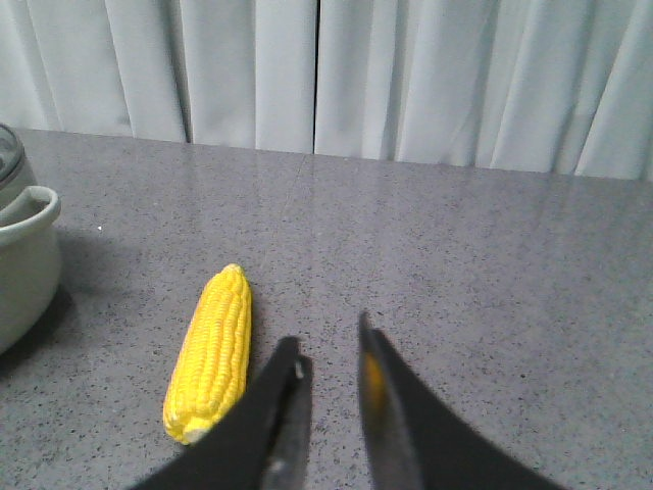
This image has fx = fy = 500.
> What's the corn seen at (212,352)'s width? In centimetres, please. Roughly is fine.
roughly 5 cm
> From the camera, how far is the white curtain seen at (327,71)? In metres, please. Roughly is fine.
Depth: 0.70 m.
